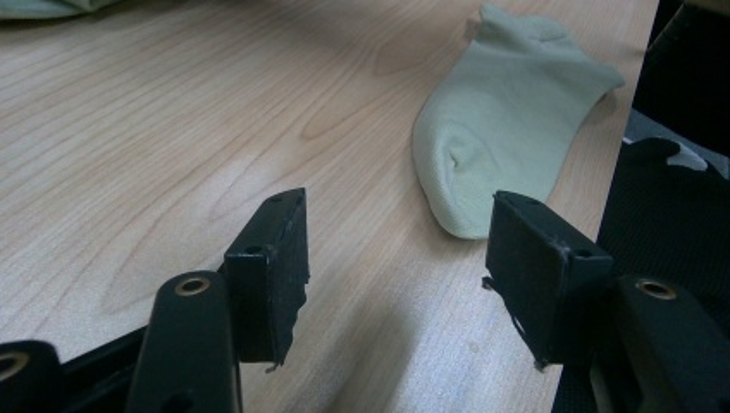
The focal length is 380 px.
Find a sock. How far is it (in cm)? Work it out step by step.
Location: (519, 93)
Edge pixels: (439, 85), (560, 165)
Size in pixels = √((560 − 439)² + (165 − 85)²) = 145 px
Real size ≈ 7.1 cm
Depth = focal length × real size / size in pixels = 380 × 7.1 / 145 = 18.6 cm
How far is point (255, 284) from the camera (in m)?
0.067
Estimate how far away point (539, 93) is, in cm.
20.1
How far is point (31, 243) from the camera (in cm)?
10.7
